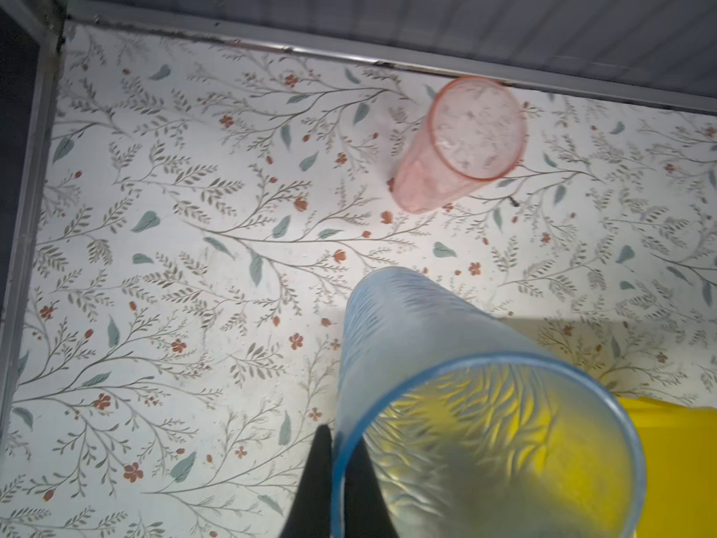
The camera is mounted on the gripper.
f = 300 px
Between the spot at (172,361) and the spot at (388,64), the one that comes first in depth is the spot at (172,361).
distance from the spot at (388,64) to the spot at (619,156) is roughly 341mm
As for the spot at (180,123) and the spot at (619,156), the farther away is the spot at (619,156).
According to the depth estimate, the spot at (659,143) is 464mm from the camera.
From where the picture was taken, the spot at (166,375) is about 311mm away.
